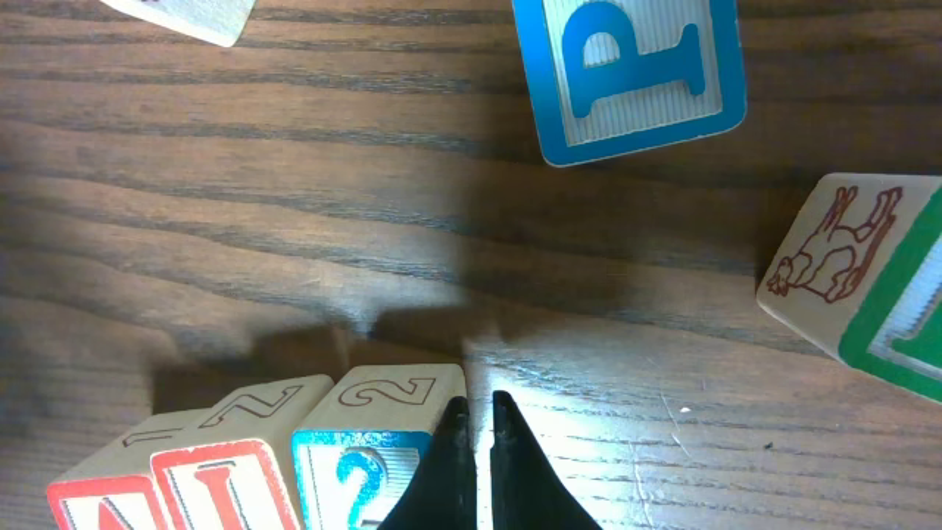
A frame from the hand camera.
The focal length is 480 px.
Q: Estimate how far from the lens the red-bordered block at [221, 483] is. (Unit: mm) Just the number.
A: 97
Q: Sideways adjustment for the red-bordered block at [221, 483], in mm? Just the number. Use signs: + is right.
A: -50
Q: Homework: given the wrist camera view, must the robot's hand move up or down to point directly at the red-bordered block at [221, 483]?
A: down
